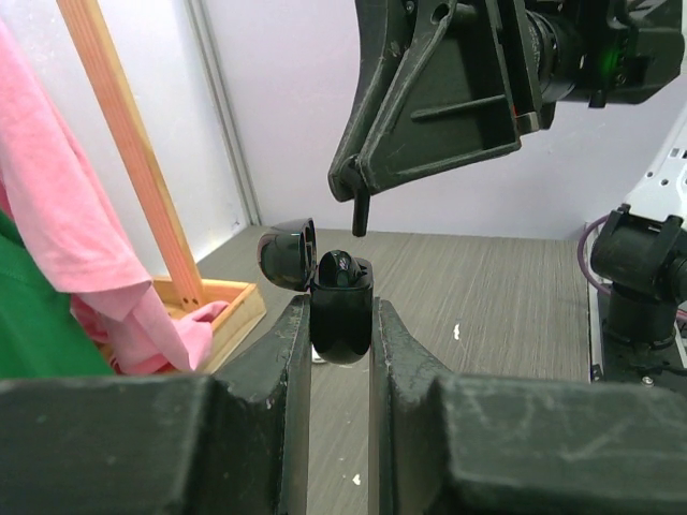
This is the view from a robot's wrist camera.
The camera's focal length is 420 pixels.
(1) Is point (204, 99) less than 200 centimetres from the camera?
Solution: yep
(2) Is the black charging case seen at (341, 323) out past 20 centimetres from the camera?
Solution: nope
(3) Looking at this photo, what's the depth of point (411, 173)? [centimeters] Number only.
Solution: 16.2
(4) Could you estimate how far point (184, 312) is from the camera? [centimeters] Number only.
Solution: 68.4
